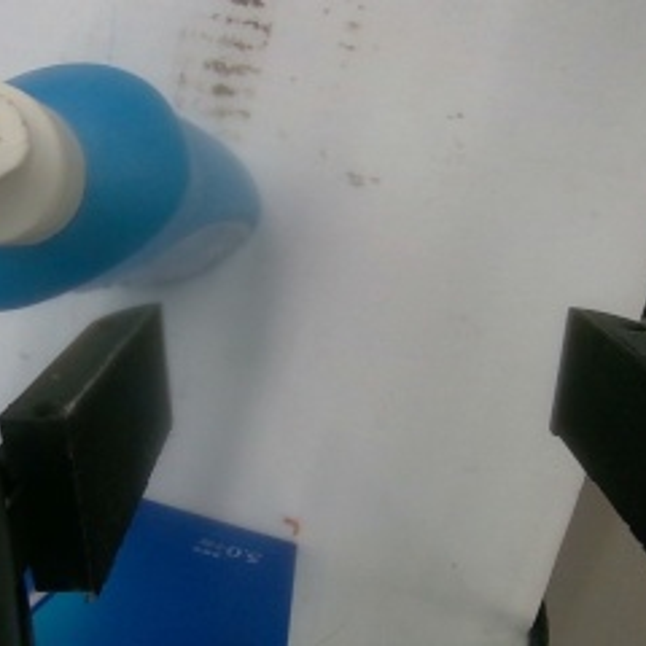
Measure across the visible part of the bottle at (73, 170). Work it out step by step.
Real size ≈ 5.0 cm
Opposite edges: (56, 68), (92, 278)
Apparent size = √((92 - 56)² + (278 - 68)²) = 213 px
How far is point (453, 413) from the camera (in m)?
0.310
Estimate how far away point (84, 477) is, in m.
0.073
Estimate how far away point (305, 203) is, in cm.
29.9
